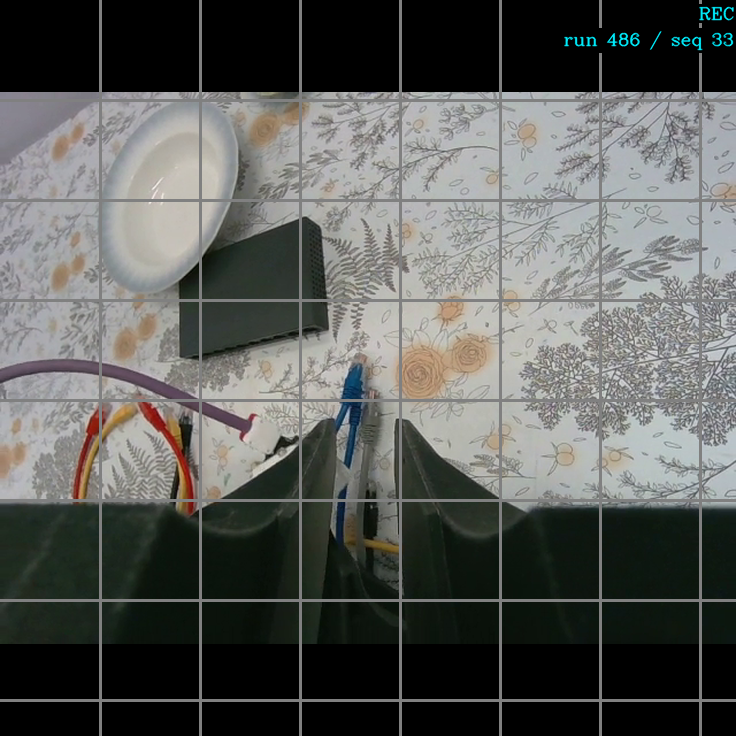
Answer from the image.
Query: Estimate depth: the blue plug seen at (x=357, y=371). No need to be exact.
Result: 364mm
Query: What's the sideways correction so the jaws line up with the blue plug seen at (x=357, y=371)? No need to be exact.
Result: 8mm to the left
